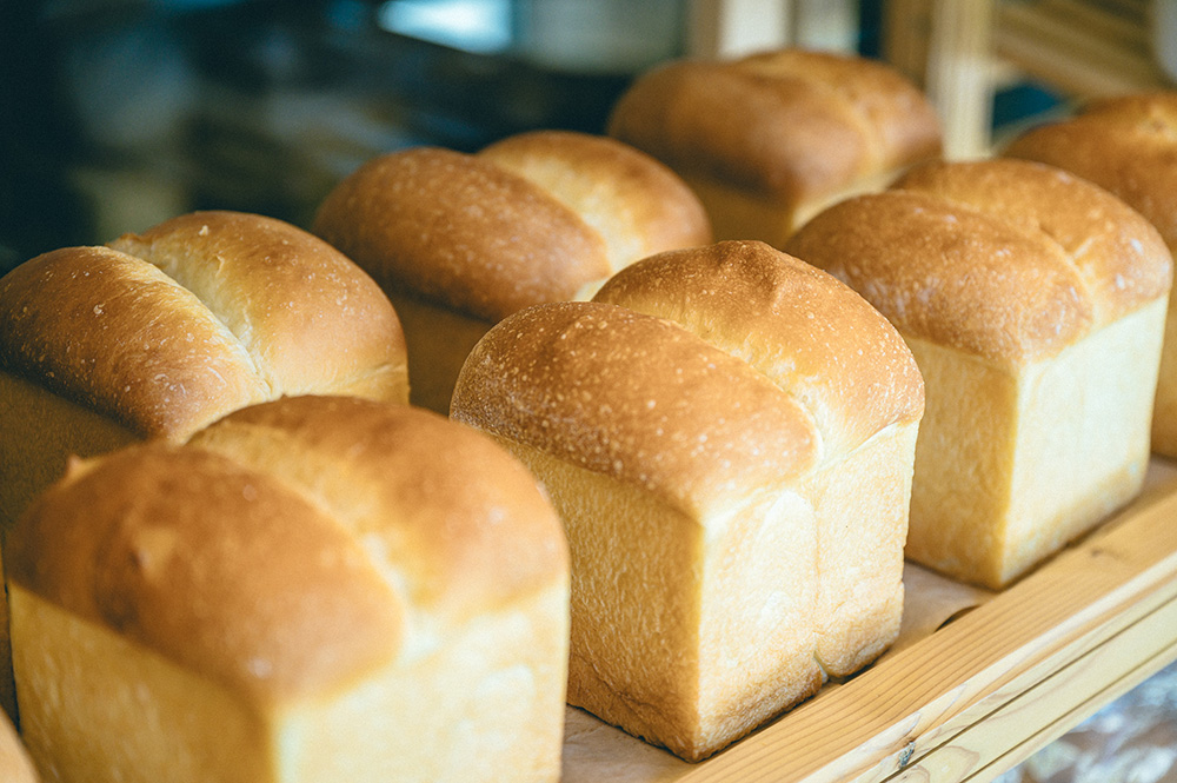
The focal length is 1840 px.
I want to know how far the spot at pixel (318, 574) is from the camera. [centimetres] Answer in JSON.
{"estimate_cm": 56.8}

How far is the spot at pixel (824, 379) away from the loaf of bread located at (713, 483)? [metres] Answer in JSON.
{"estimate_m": 0.075}

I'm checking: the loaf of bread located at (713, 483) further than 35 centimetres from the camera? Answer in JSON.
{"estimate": true}

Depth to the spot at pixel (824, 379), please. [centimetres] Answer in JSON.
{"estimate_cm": 69.4}

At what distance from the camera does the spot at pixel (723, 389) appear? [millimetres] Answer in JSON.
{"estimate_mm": 669}

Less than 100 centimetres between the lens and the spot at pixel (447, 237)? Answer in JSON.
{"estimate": true}

